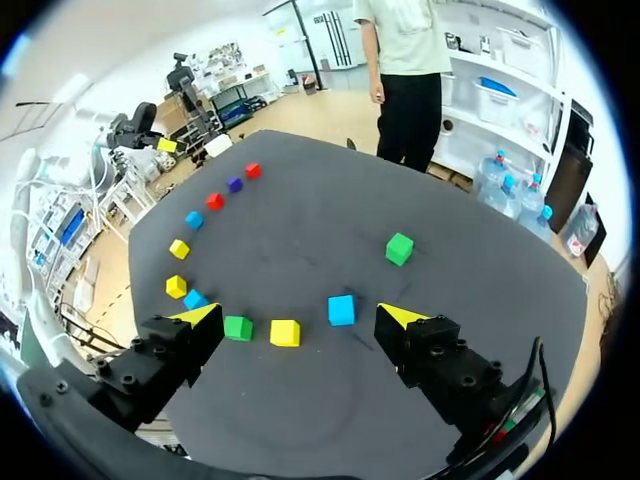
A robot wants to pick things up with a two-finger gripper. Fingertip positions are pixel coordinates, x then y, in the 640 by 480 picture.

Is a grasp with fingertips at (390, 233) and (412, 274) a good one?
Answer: Yes

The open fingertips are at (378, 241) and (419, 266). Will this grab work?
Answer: Yes

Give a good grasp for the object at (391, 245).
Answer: [[383, 247], [414, 259]]

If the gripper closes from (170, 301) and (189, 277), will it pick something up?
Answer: Yes

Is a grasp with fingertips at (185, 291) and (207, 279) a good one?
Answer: No

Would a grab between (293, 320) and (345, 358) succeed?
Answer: No

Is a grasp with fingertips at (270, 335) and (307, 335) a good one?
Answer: Yes

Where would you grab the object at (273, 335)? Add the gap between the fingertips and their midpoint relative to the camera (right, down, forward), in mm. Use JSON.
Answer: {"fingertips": [[268, 315], [311, 356]], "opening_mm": 87, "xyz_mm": [-23, 136, 256]}

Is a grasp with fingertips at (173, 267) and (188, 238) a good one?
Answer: Yes

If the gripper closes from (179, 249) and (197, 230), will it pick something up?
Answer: No

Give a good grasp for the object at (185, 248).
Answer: [[173, 261], [191, 242]]

